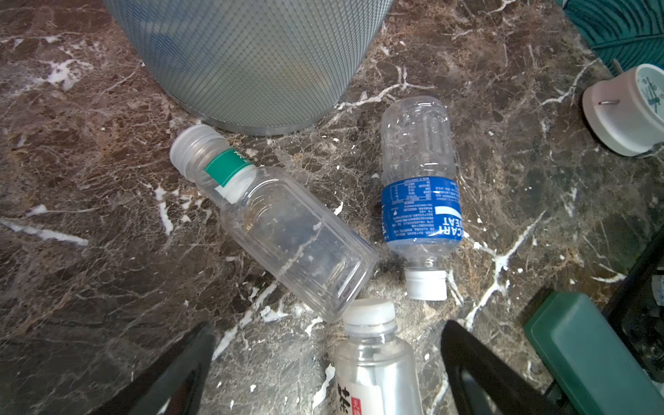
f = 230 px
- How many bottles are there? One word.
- Three
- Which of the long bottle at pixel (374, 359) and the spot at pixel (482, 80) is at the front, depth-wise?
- the long bottle at pixel (374, 359)
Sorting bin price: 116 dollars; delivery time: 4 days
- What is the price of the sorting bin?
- 116 dollars
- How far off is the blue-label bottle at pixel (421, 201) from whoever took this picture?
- 0.180m
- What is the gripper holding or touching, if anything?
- Nothing clearly held
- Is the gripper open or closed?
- The gripper is open.
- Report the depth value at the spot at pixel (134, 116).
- 0.206m
